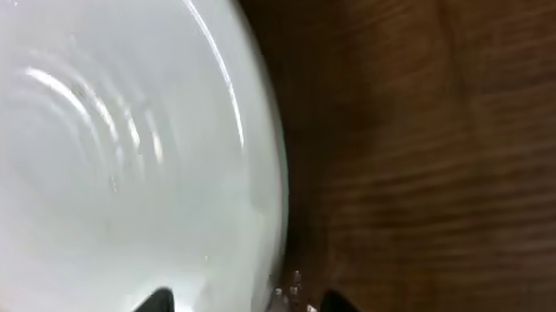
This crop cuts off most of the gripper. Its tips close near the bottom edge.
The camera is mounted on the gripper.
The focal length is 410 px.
Tell the distance of the fingers tips to the white plate near 64,91. (in cm) Round it. Digits only. -> 9
